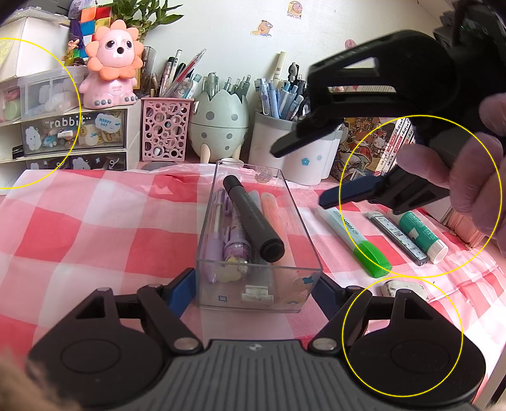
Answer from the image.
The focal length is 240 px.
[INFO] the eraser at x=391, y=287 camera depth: 18 cm
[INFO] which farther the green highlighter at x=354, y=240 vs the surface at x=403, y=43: the green highlighter at x=354, y=240
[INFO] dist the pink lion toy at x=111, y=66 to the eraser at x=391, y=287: 35 cm
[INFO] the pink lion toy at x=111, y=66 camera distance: 17 cm
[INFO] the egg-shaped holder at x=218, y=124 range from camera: 30 cm
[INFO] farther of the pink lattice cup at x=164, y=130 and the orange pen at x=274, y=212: the pink lattice cup
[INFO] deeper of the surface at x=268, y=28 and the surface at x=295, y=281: the surface at x=268, y=28
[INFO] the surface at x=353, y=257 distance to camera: 22 cm
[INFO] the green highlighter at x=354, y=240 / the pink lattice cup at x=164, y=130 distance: 29 cm
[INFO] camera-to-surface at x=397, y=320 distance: 7 cm
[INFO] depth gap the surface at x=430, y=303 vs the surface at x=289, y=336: 4 cm
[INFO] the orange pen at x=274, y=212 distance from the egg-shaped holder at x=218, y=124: 16 cm
